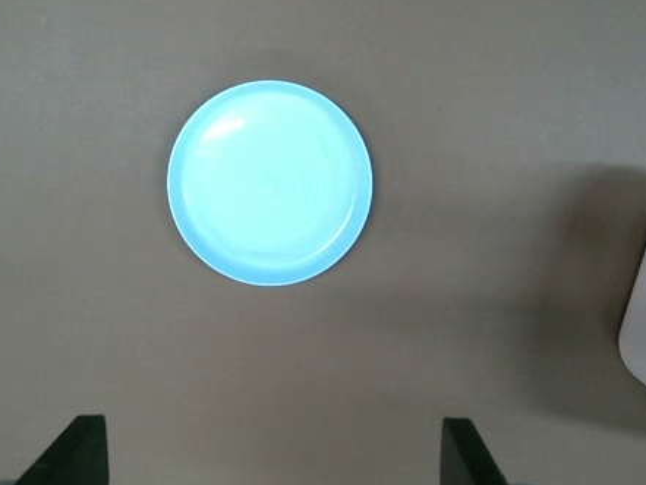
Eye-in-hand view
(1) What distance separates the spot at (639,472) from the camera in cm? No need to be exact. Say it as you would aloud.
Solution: Sixty centimetres
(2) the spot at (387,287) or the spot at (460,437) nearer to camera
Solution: The spot at (460,437)
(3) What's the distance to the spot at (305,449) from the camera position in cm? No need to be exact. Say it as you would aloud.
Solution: Fifty-eight centimetres
